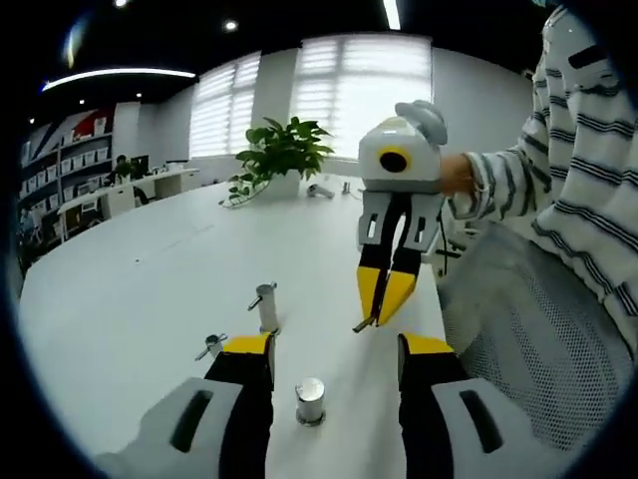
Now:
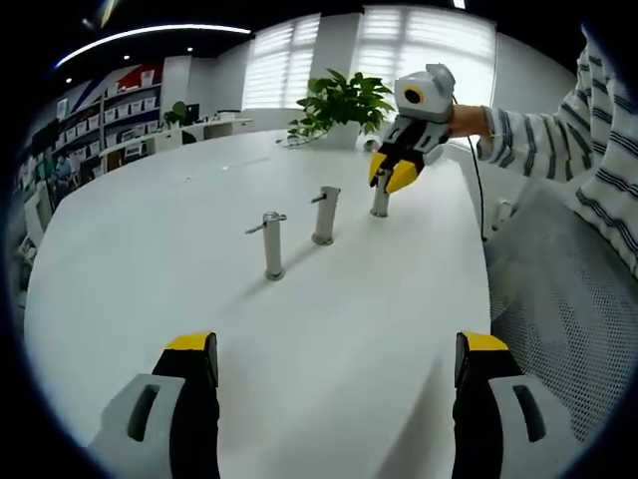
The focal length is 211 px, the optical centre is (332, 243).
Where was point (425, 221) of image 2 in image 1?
hidden
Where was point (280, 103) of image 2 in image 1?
[225, 149]
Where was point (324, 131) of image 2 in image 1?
[265, 183]
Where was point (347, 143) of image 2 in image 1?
[289, 191]
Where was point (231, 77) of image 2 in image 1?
[178, 124]
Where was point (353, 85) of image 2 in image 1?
[290, 130]
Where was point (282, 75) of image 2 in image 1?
[226, 119]
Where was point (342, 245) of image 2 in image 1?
[290, 333]
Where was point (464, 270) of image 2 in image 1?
[417, 328]
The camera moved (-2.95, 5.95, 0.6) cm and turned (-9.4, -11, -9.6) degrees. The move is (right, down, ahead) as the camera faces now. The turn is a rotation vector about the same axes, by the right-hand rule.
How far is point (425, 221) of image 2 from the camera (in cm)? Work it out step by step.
In image 1: hidden, so can't triangulate
Depth ≈ 35.0 cm
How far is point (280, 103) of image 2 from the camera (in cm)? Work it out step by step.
In image 1: (225, 149)
Lens distortion: too large to triangulate
Depth ≈ 282.4 cm
